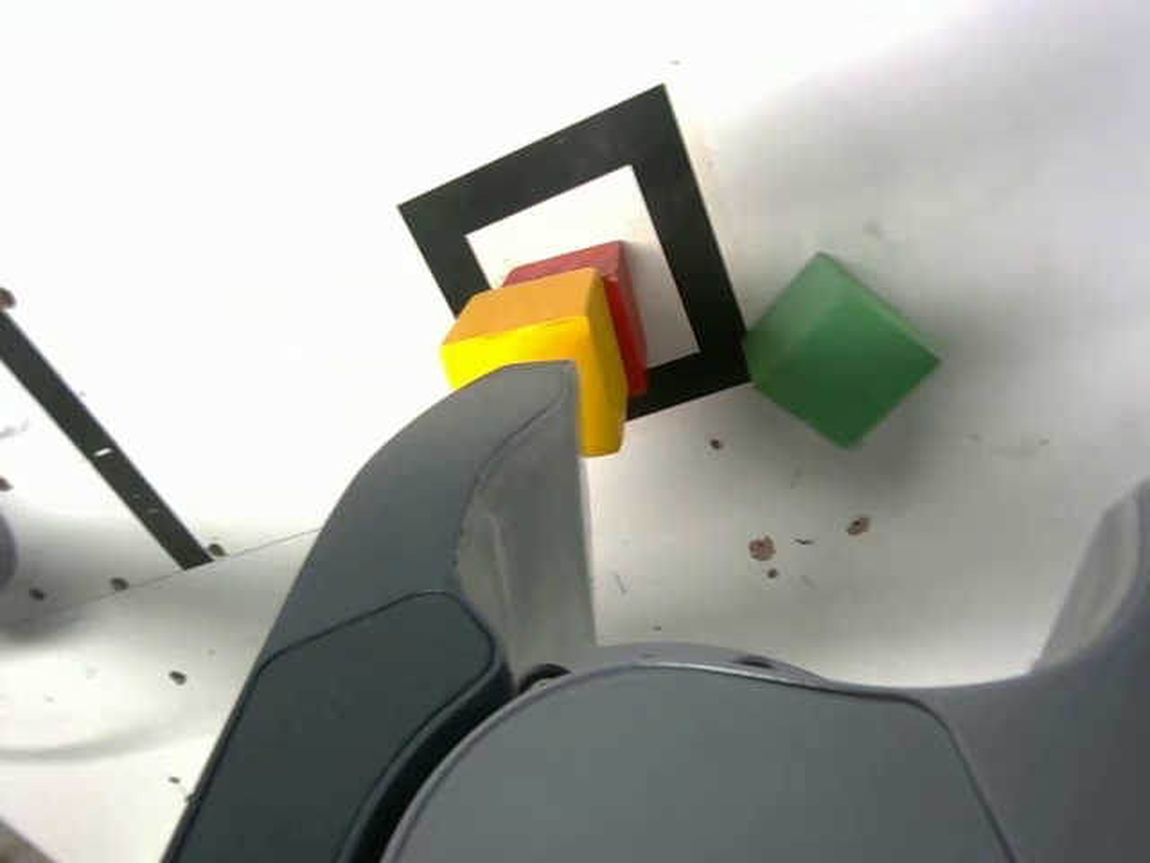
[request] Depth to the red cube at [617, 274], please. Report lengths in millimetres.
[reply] That's 209 millimetres.
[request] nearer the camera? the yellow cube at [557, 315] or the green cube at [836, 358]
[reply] It looks like the yellow cube is nearer.
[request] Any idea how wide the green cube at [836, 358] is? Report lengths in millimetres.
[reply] roughly 51 millimetres
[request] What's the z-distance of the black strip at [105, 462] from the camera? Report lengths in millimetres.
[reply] Somewhere near 313 millimetres.
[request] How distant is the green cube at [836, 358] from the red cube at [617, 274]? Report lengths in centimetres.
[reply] They're about 7.1 centimetres apart.
